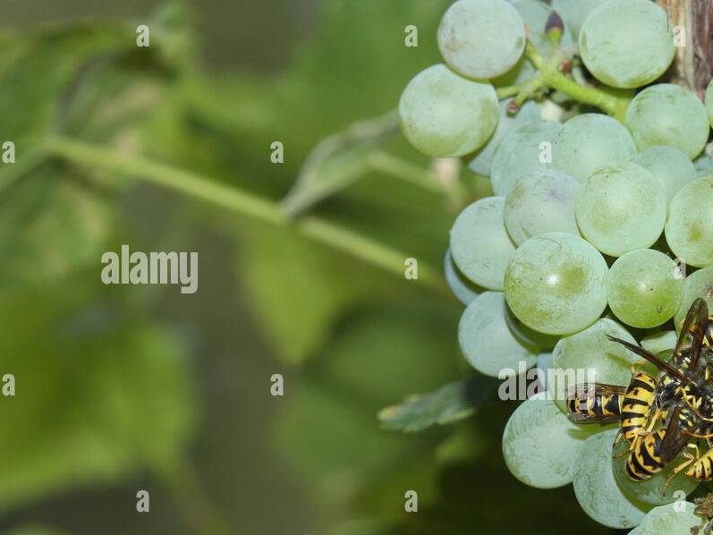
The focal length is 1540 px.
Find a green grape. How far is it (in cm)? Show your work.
Location: (556, 283)
Edges: (514, 254), (601, 313)
Size in the image = sqrt((601 - 514)^2 + (313 - 254)^2) = 105 px
Real size ≈ 1.3 cm
Depth = focal length * real size / size in the image = 1540 * 1.3 / 105 = 19.1 cm
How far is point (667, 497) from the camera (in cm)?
19.2
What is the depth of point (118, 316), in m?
0.460
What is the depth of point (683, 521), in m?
0.187
